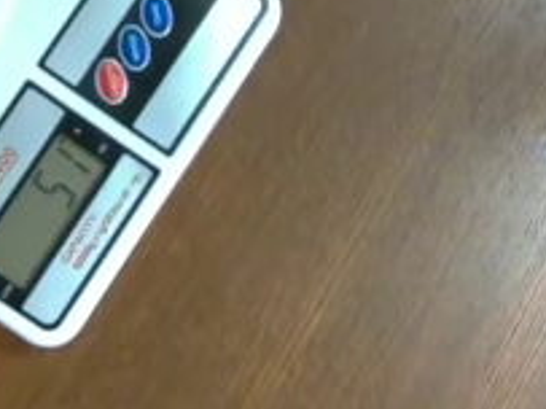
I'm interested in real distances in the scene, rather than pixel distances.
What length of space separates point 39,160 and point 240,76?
0.256 ft

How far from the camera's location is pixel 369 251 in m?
0.34

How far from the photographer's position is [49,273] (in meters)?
0.29

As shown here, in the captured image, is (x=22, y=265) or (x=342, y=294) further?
(x=342, y=294)

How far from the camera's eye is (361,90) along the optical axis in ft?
1.14

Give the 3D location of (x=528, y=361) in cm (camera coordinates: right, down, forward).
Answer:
(8.9, 5.7, 34.2)

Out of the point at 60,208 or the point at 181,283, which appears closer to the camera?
the point at 60,208

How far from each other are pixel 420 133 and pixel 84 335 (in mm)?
145

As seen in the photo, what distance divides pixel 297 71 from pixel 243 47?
0.03 m

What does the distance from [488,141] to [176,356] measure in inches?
5.55

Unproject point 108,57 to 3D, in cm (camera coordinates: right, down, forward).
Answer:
(-5.7, -5.1, 30.4)

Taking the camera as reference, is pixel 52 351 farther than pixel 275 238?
No

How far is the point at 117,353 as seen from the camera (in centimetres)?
30.5

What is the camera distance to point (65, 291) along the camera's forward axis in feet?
0.95

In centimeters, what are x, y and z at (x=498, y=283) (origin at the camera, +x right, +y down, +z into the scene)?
(7.9, 3.0, 34.5)

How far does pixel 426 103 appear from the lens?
35.1cm

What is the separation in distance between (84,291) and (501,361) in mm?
153

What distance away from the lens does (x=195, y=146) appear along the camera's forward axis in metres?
0.31

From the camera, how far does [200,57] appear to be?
31.5 cm

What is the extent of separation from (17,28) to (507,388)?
0.708 ft

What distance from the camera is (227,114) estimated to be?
33.1 centimetres
